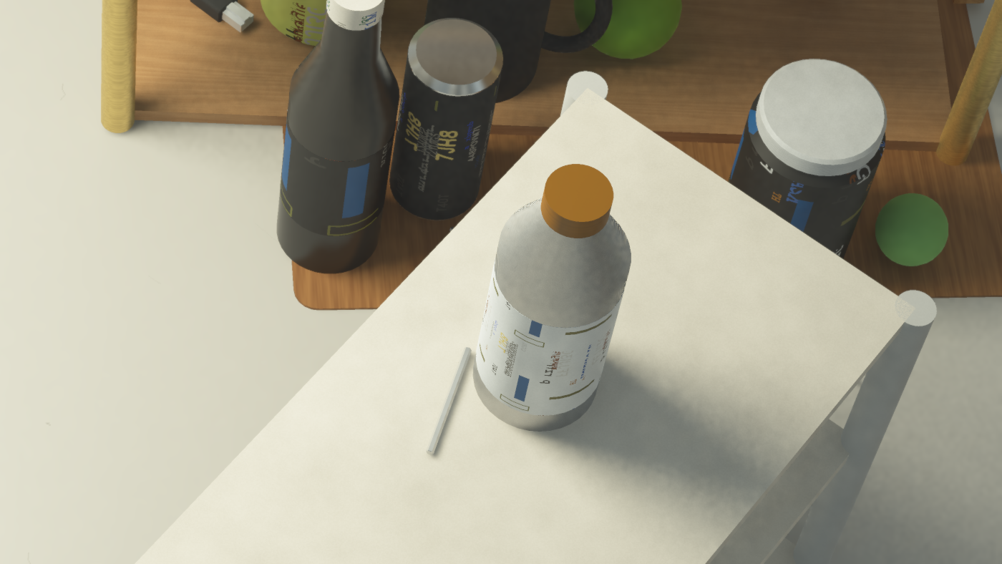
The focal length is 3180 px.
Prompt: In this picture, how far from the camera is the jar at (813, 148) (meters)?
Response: 1.75

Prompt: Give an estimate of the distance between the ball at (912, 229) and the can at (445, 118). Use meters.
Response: 0.29

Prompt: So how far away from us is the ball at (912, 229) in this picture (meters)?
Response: 1.85

